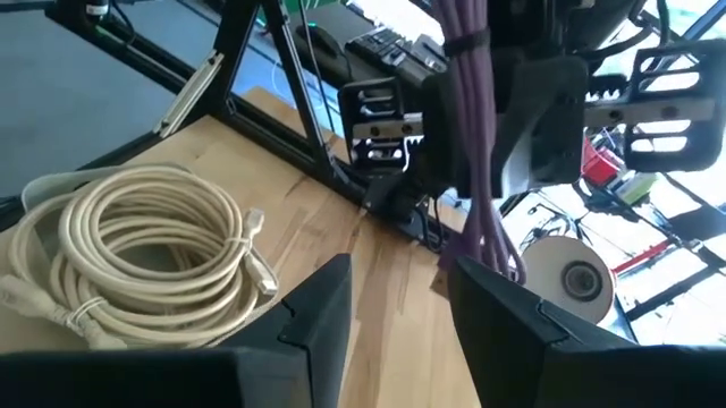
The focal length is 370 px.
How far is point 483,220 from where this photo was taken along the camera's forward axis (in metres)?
0.127

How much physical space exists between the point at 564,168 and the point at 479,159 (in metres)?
0.074

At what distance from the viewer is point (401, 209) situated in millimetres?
642

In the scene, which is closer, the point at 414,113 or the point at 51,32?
the point at 414,113

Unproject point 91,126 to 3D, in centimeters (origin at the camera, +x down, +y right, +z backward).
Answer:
(-31.7, -111.9, -145.5)

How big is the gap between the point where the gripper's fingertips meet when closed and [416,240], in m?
0.554

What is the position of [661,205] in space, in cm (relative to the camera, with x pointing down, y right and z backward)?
(0.3, 202.4, -251.6)

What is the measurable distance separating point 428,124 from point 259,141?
488 millimetres

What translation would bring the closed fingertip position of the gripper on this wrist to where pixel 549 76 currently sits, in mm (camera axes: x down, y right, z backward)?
(-74, 67, -48)

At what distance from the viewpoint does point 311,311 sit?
0.227 ft

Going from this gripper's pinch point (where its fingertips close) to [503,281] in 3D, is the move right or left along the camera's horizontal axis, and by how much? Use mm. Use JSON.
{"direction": "right", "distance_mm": 20}

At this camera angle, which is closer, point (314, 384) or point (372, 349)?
point (314, 384)

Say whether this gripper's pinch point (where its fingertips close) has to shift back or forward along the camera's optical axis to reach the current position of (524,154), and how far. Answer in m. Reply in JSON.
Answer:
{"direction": "forward", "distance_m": 0.037}

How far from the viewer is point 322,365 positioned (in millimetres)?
67

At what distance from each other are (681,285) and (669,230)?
29.32 inches

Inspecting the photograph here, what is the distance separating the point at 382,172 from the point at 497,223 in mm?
113

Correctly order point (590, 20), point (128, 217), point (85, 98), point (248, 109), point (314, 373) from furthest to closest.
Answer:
point (85, 98)
point (248, 109)
point (128, 217)
point (590, 20)
point (314, 373)

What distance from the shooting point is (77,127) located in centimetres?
141.8

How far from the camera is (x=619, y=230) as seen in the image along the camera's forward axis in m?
3.315

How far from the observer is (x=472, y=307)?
0.085m

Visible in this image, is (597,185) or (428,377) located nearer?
(428,377)

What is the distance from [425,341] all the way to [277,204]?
0.952ft

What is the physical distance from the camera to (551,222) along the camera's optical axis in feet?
10.306

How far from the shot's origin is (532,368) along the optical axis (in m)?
0.061

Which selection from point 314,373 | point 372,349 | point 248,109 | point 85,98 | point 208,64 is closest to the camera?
point 314,373

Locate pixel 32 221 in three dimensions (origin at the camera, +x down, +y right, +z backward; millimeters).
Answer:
(12, -255, -274)

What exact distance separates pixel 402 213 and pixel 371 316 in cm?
21.3
